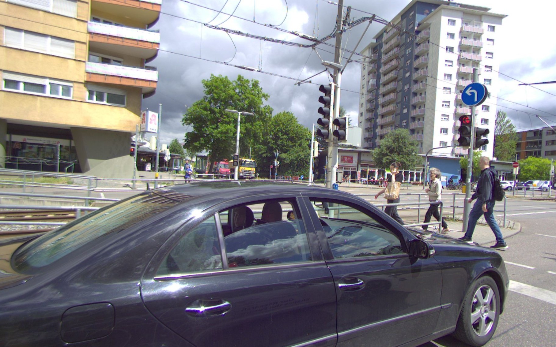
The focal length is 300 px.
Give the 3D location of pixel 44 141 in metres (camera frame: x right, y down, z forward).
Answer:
(-18.50, -2.42, 24.12)

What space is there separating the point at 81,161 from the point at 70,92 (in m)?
5.00

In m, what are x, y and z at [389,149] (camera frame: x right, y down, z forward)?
(18.35, -3.87, 49.58)

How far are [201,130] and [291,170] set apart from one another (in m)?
29.4

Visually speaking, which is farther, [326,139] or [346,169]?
[346,169]

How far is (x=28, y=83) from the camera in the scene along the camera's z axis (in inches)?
818

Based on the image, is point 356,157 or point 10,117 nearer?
point 10,117

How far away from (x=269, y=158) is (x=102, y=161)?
41.4m

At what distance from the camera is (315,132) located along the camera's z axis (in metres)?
7.47

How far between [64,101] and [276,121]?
45691 mm

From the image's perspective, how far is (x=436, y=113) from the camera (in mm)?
63476

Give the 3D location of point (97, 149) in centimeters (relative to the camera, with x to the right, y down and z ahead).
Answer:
(-1390, -177, 2341)

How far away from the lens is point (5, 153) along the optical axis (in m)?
23.0

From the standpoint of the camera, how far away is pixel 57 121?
21.7 m

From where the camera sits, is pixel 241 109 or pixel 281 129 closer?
pixel 241 109

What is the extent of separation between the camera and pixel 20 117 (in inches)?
815

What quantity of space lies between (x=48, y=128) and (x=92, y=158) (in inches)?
193

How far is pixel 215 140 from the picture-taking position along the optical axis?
104 ft

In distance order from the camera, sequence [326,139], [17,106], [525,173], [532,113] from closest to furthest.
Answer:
[326,139]
[17,106]
[532,113]
[525,173]

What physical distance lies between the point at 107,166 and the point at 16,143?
23.2 feet

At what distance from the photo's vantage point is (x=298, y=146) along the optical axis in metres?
60.7

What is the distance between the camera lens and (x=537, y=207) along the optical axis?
15784 millimetres

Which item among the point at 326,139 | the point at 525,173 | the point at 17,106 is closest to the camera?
the point at 326,139
